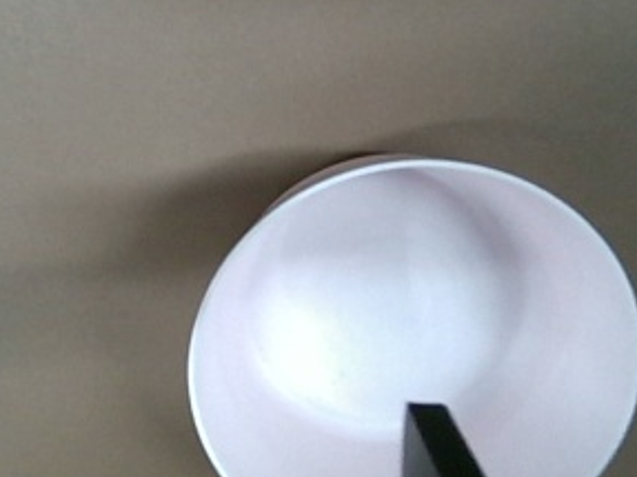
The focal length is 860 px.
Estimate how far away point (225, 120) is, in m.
0.254
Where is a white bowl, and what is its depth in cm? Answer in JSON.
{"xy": [398, 280], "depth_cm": 26.2}
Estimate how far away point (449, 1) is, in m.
0.245
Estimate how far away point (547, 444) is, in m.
0.242
